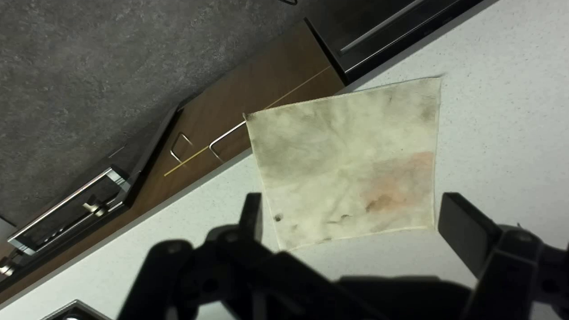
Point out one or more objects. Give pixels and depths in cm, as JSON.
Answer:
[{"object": "bench", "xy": [504, 110], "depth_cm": 50.5}, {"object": "stained cloth", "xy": [349, 164], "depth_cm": 54.5}]

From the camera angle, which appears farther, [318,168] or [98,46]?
[98,46]

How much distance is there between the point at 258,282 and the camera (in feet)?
0.30

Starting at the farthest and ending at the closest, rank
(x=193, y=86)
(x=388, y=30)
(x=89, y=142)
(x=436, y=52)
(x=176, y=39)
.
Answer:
1. (x=89, y=142)
2. (x=193, y=86)
3. (x=176, y=39)
4. (x=388, y=30)
5. (x=436, y=52)

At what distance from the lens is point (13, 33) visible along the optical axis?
1.25 metres

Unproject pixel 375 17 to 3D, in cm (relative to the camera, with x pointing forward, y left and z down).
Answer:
(64.0, -17.7, -27.8)

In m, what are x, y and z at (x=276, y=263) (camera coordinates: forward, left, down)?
(0.094, 0.002, 0.030)

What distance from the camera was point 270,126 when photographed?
0.51 m

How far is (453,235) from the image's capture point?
147 mm

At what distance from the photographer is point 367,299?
8.5 centimetres

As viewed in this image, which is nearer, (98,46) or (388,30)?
(388,30)

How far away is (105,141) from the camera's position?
4.939 feet

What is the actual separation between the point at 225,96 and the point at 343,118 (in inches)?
23.08

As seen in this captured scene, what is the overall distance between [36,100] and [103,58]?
0.36m

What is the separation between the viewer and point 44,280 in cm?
67.9

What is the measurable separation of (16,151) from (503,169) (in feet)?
6.08

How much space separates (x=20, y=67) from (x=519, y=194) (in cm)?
169.3

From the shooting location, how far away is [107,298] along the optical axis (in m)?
0.71
